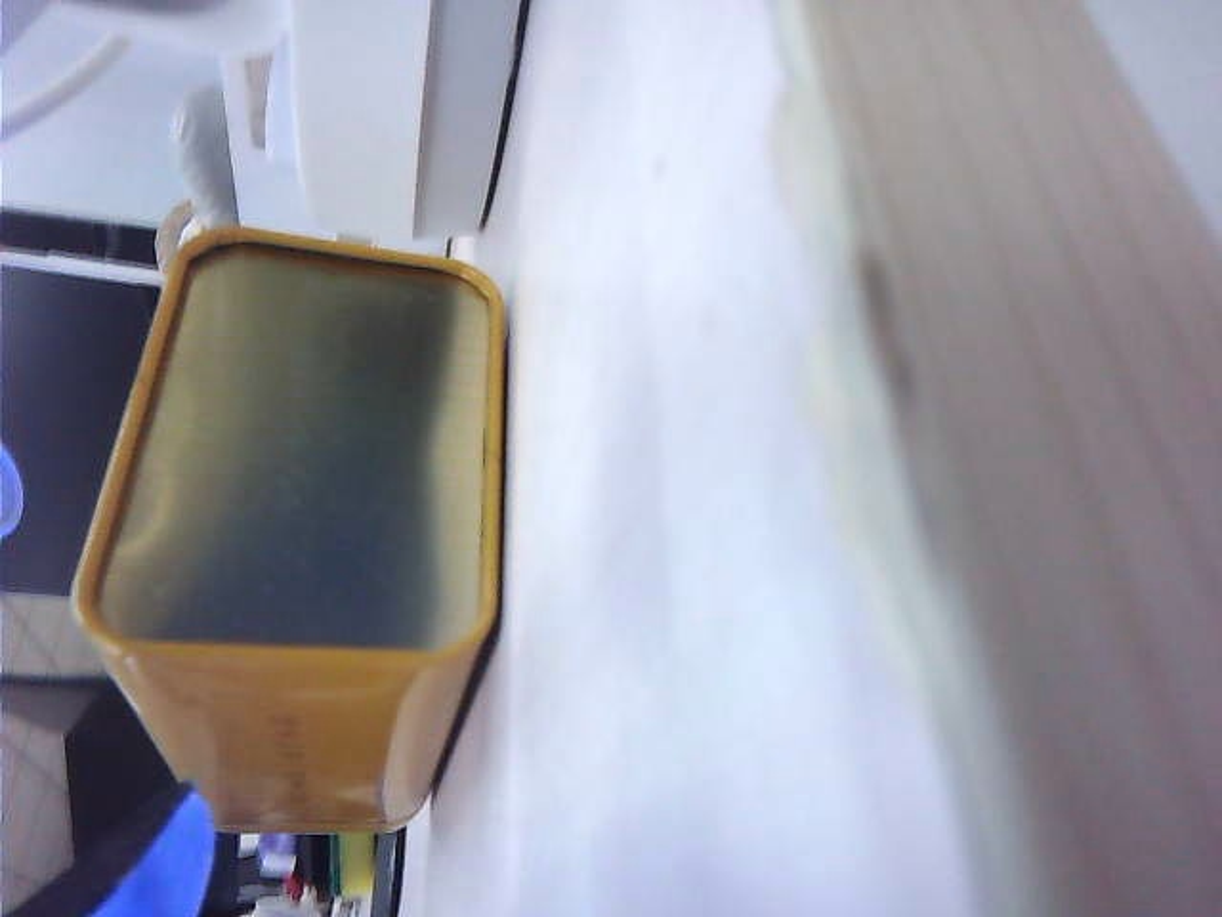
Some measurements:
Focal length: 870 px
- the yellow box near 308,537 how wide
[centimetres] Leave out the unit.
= 5.9
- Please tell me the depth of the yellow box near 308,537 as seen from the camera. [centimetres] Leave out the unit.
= 13.4
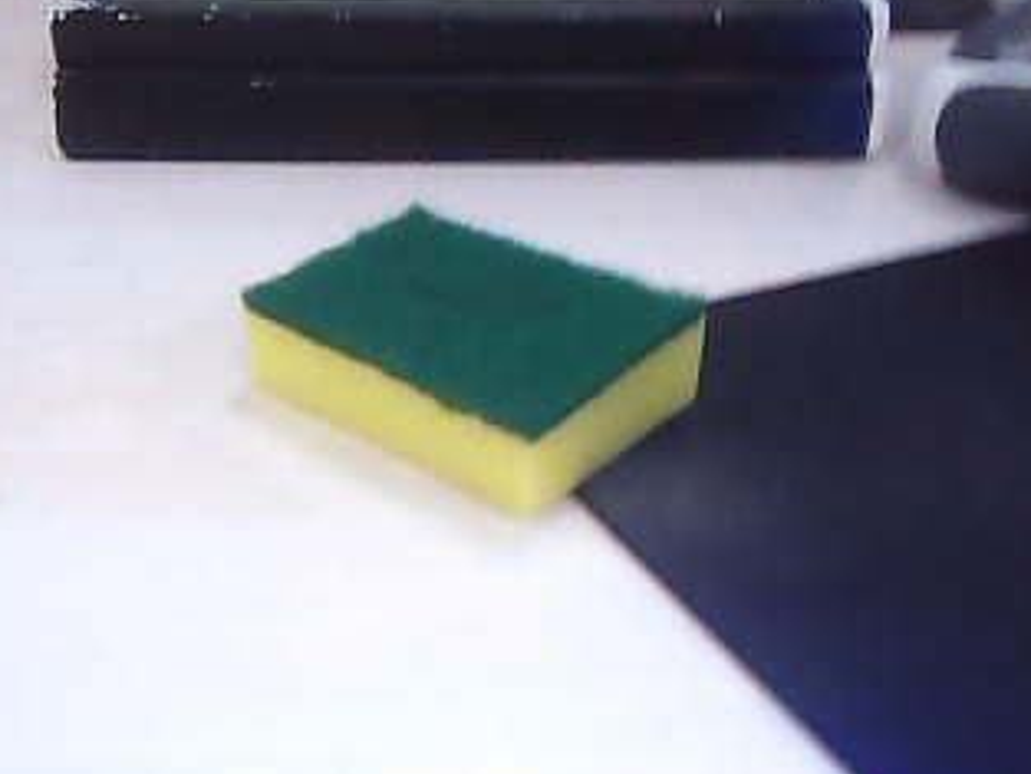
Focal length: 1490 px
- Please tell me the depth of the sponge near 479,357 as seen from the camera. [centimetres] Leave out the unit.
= 36.8
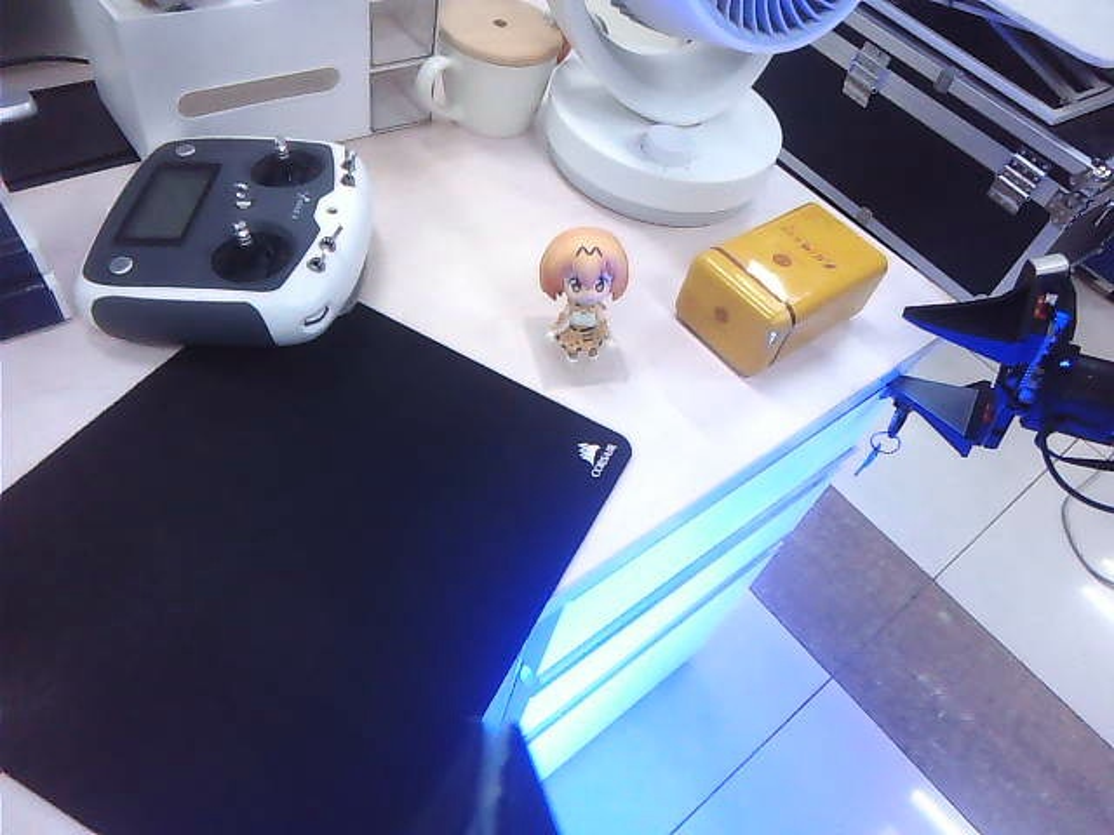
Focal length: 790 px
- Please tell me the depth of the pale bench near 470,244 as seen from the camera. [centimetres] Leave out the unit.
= 60.2
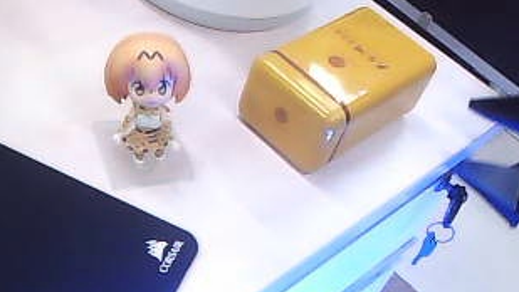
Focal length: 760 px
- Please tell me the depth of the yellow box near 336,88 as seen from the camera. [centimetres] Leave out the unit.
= 54.8
